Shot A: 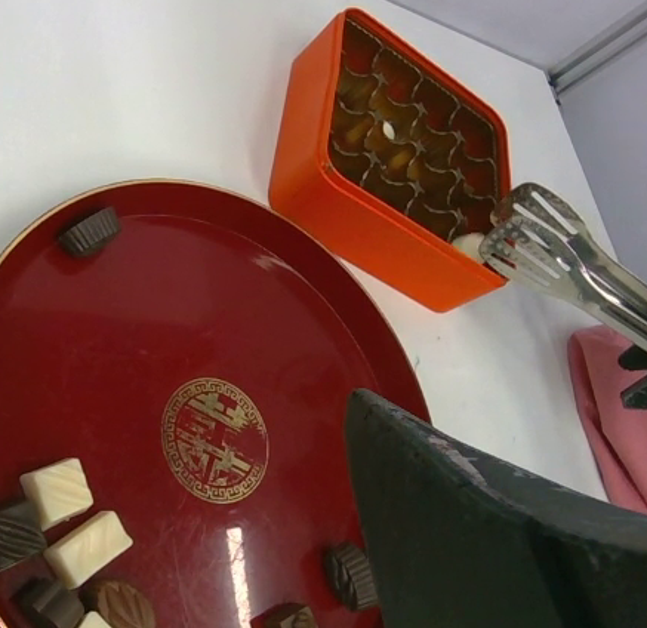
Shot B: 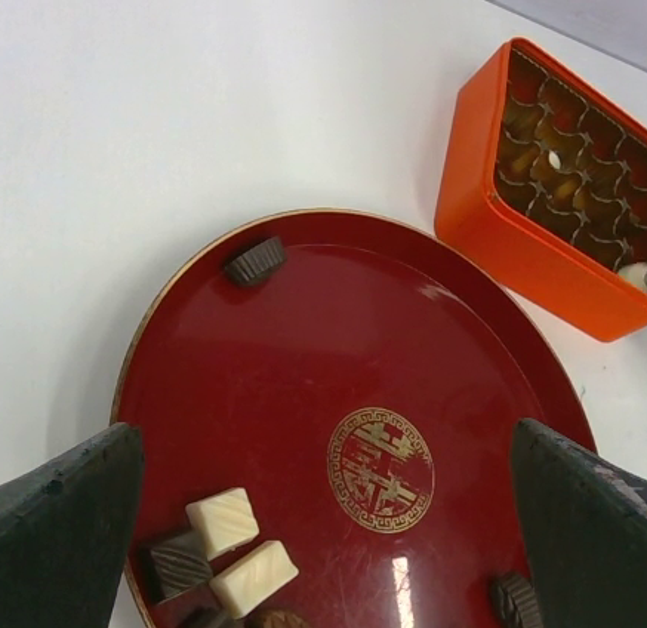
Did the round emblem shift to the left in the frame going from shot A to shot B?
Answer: No
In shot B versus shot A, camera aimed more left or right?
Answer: Left
